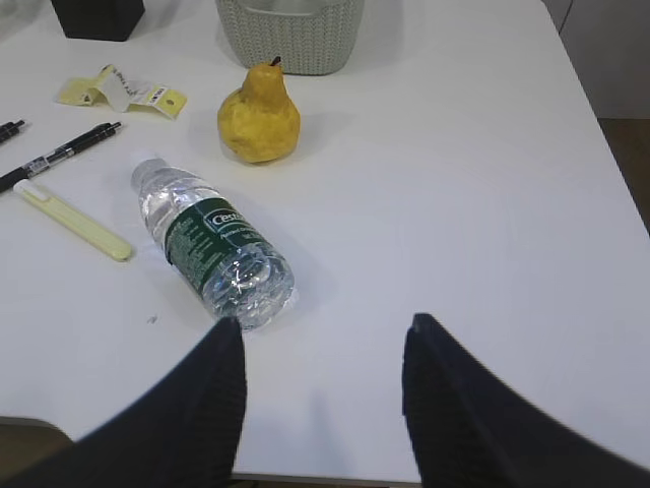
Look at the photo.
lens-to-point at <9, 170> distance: 453 mm
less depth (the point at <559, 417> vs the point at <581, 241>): the point at <559, 417>
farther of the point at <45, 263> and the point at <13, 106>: the point at <13, 106>
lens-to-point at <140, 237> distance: 406 mm
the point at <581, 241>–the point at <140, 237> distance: 356 mm
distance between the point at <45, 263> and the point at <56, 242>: 20 mm
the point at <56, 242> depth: 402 mm
